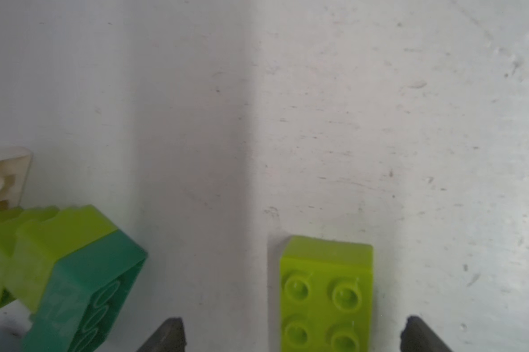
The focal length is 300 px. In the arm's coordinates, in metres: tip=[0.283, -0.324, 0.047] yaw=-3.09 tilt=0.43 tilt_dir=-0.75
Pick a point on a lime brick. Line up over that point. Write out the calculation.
Lime brick: at (327, 270)
Spot straight below the gripper: (286, 307)
Error right in the picture ≈ 0.014 m
Error up in the picture ≈ 0.015 m
Picture right, in the arm's axes = (cos(yaw), sin(yaw)) = (cos(-3.09), sin(-3.09)) = (-0.999, -0.052)
Picture up, in the arm's axes = (-sin(yaw), cos(yaw)) = (0.052, -0.999)
Move = error right · picture right + error up · picture up = 0.014 · (-0.999, -0.052) + 0.015 · (0.052, -0.999) = (-0.013, -0.016) m
Goal = tip + move = (0.283, -0.324) + (-0.013, -0.016) = (0.270, -0.340) m
Distance to move = √((-0.013)² + (-0.016)²) = 0.021 m
Lined up already (within 0.02 m)? 0.021 ≥ 0.02, so no
